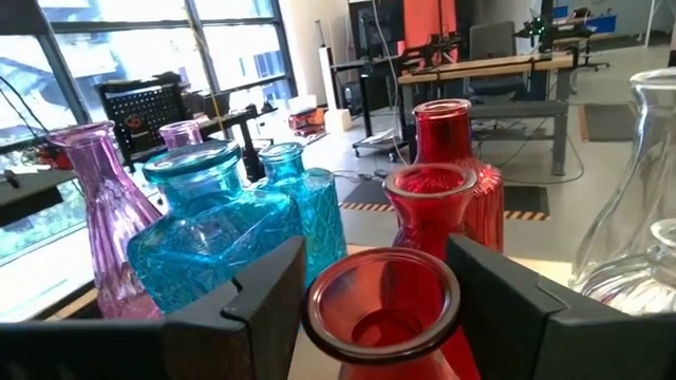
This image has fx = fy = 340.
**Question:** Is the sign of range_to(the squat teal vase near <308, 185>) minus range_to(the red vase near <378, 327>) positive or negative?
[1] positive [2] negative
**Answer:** 1

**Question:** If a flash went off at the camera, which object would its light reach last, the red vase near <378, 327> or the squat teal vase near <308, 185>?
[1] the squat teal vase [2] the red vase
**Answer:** 1

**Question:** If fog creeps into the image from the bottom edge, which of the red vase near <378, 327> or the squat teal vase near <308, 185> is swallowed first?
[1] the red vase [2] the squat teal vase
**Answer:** 1

